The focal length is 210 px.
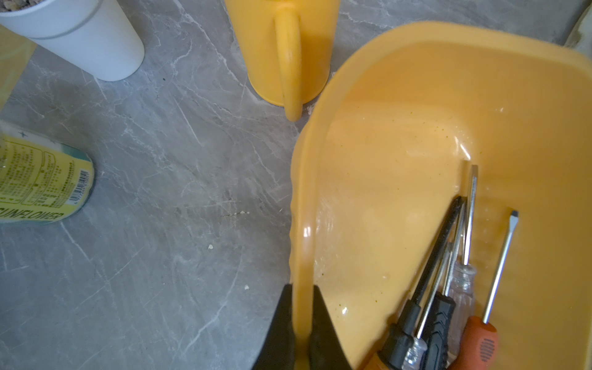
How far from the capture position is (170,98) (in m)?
0.228

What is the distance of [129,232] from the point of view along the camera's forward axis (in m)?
0.197

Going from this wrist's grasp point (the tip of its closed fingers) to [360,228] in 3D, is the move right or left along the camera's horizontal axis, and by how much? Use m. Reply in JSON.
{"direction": "right", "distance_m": 0.047}

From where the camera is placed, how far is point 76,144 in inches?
8.50

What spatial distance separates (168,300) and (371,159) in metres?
0.207

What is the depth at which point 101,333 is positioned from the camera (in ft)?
0.583

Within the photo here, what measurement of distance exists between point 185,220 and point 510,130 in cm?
26.4

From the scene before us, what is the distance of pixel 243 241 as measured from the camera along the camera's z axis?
0.194m

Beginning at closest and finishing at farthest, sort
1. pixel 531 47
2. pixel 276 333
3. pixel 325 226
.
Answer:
pixel 276 333 < pixel 531 47 < pixel 325 226

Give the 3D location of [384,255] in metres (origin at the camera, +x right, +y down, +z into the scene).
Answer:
(0.066, 0.054, 0.156)

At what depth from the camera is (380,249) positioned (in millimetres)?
156

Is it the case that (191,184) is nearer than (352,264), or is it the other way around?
(352,264)

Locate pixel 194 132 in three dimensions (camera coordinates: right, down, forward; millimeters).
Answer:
(-109, -47, 219)

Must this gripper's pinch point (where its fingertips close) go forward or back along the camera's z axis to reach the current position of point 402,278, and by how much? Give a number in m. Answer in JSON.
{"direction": "forward", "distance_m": 0.061}

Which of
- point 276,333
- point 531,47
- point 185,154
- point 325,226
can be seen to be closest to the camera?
point 276,333

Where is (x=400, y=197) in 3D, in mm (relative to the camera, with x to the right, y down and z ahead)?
(80, 13, 159)

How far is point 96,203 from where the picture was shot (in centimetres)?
20.2

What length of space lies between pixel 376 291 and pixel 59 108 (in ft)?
1.179

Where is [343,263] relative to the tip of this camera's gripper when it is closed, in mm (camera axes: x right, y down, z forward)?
(33, 7, 55)

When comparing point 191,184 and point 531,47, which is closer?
point 531,47

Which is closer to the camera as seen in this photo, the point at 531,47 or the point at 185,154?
the point at 531,47

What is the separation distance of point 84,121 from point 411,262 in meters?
0.344

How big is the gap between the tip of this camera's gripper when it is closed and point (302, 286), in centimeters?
3.4

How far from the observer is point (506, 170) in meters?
0.145

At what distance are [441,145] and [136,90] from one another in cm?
30.7

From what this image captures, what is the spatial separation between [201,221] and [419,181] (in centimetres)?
19.4

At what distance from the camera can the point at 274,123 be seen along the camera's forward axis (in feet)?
0.723
